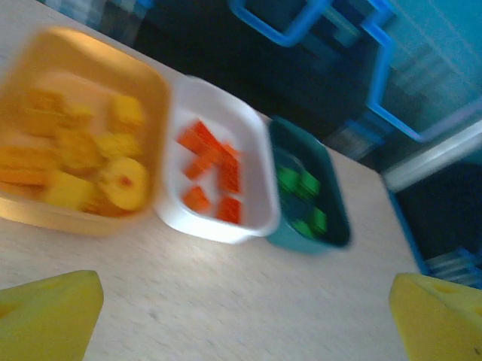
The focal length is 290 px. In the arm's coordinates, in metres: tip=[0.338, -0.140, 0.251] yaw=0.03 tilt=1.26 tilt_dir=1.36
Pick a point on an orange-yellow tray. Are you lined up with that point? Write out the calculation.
Orange-yellow tray: at (64, 60)
Going straight down, the gripper lands: below the image
Error right in the image ≈ -0.134 m
Error up in the image ≈ 0.314 m
Image right, in the arm's axes = (cos(yaw), sin(yaw)) = (cos(0.03), sin(0.03)) = (1.000, 0.030)
Image up, in the arm's axes = (-sin(yaw), cos(yaw)) = (-0.030, 1.000)
Move = error right * image right + error up * image up = -0.134 * (1.000, 0.030) + 0.314 * (-0.030, 1.000) = (-0.143, 0.310) m
Target = tip + move = (0.338, -0.140) + (-0.143, 0.310) = (0.195, 0.170) m
Length of the move = sqrt((-0.143)^2 + 0.310^2) = 0.341 m
Lined up (within 0.02 m)? 0.341 >= 0.02, so no
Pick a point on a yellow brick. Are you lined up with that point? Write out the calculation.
Yellow brick: at (69, 191)
Going straight down, the gripper lands: below the image
Error right in the image ≈ -0.061 m
Error up in the image ≈ 0.136 m
Image right, in the arm's axes = (cos(yaw), sin(yaw)) = (cos(0.03), sin(0.03)) = (1.000, 0.030)
Image up, in the arm's axes = (-sin(yaw), cos(yaw)) = (-0.030, 1.000)
Move = error right * image right + error up * image up = -0.061 * (1.000, 0.030) + 0.136 * (-0.030, 1.000) = (-0.065, 0.134) m
Target = tip + move = (0.338, -0.140) + (-0.065, 0.134) = (0.273, -0.006) m
Length of the move = sqrt((-0.065)^2 + 0.134^2) = 0.149 m
Lined up (within 0.02 m)? 0.149 >= 0.02, so no
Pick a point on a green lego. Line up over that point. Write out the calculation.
Green lego: at (288, 178)
Going straight down, the gripper lands: below the image
Error right in the image ≈ 0.242 m
Error up in the image ≈ 0.307 m
Image right, in the arm's axes = (cos(yaw), sin(yaw)) = (cos(0.03), sin(0.03)) = (1.000, 0.030)
Image up, in the arm's axes = (-sin(yaw), cos(yaw)) = (-0.030, 1.000)
Move = error right * image right + error up * image up = 0.242 * (1.000, 0.030) + 0.307 * (-0.030, 1.000) = (0.233, 0.314) m
Target = tip + move = (0.338, -0.140) + (0.233, 0.314) = (0.571, 0.174) m
Length of the move = sqrt(0.233^2 + 0.314^2) = 0.391 m
Lined up before the move (within 0.02 m)? 0.391 >= 0.02, so no
